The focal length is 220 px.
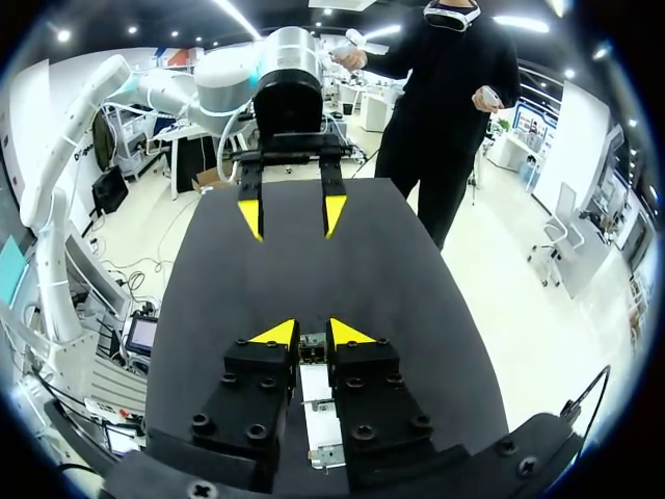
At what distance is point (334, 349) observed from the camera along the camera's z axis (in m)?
0.09

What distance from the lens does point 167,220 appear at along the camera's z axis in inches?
69.83

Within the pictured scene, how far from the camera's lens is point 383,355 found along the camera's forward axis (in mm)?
77

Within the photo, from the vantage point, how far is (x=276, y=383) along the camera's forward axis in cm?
6.6

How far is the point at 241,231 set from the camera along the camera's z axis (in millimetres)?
550

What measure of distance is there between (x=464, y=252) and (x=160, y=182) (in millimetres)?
3563

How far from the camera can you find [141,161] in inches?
99.42

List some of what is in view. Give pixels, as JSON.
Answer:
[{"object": "module", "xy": [309, 356]}]

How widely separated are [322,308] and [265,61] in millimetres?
412

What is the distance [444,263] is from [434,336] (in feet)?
0.65

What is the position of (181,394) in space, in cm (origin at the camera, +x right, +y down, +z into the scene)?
(-24.6, 27.0, 26.1)

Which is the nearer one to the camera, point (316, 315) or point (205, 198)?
point (316, 315)

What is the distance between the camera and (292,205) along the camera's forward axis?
0.63 metres

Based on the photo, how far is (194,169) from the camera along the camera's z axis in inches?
79.35

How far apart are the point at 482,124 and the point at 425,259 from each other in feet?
1.89

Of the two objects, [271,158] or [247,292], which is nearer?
[271,158]

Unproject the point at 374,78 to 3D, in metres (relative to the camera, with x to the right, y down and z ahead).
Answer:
(1.283, -3.880, 4.012)

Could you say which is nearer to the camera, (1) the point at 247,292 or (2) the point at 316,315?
(2) the point at 316,315
